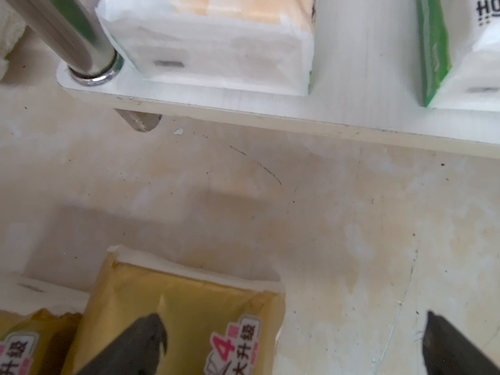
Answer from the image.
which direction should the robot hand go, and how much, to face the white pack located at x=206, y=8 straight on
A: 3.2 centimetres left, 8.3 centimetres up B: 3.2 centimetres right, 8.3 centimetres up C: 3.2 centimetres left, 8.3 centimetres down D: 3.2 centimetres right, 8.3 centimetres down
A: 3.2 centimetres left, 8.3 centimetres up

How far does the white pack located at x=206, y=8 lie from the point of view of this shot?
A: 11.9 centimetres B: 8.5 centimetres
A: 11.9 centimetres

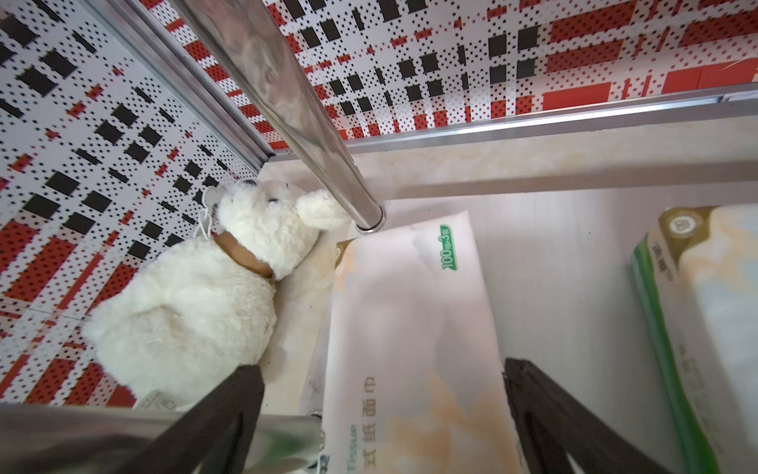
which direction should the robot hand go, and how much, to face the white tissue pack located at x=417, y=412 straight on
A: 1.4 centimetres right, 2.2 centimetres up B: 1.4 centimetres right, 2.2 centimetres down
B: 1.4 centimetres right, 2.2 centimetres down

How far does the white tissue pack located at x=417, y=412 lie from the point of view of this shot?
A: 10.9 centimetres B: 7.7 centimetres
A: 10.9 centimetres

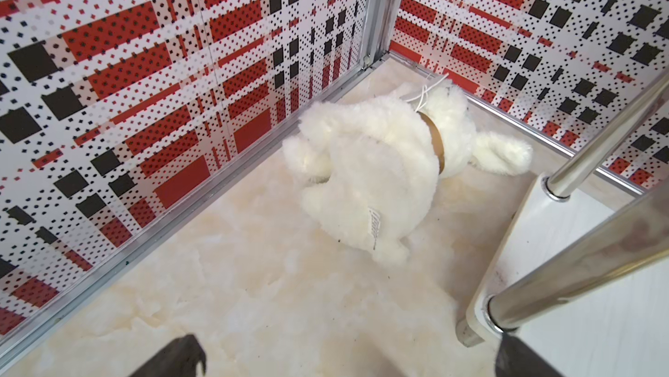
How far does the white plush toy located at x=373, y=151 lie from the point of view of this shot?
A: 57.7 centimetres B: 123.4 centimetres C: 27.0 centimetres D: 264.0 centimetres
C: 27.0 centimetres

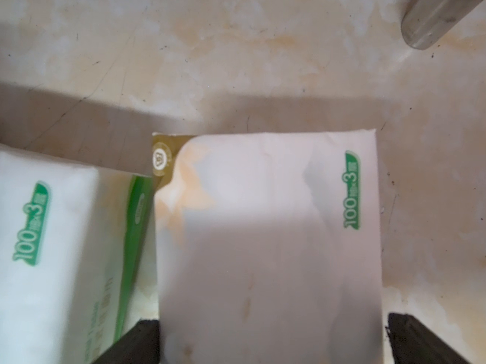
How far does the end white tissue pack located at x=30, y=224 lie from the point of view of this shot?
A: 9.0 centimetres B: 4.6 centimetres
A: 9.0 centimetres

